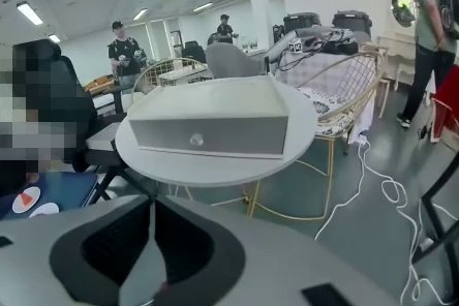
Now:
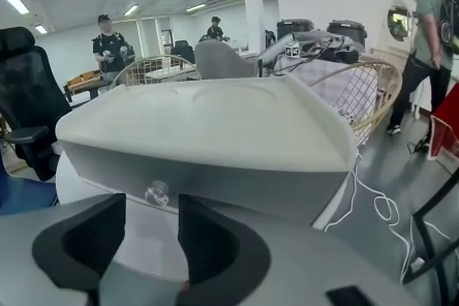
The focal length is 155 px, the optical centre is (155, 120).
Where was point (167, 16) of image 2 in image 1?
[175, 17]
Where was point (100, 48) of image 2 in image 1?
[116, 53]
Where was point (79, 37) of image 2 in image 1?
[90, 44]
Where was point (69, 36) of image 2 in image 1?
[82, 43]
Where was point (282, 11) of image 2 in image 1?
[287, 6]
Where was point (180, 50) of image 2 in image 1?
[191, 50]
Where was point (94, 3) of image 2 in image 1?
[104, 10]
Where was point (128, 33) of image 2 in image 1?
[139, 37]
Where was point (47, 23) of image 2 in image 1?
[59, 32]
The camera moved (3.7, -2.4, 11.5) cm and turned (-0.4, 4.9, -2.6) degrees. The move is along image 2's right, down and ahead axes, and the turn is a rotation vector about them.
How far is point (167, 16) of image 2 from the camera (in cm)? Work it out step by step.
Same point in image 1: (175, 17)
Lens distortion: too large to triangulate
Depth by eye ~ 516.3 cm
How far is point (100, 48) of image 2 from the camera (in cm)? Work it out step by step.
Same point in image 1: (116, 53)
Lens distortion: too large to triangulate
Depth by eye ~ 209.8 cm
